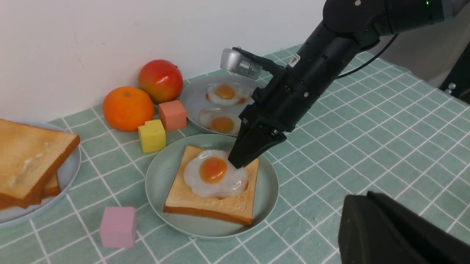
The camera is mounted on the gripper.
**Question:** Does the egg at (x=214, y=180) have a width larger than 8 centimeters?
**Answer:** No.

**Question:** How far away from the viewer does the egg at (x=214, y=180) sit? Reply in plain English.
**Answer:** It's roughly 43.7 centimeters from the lens.

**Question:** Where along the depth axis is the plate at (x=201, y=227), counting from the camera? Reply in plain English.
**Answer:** About 41.4 centimeters from the camera.

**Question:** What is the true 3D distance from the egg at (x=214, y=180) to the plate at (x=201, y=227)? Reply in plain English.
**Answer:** Roughly 6.3 centimeters.

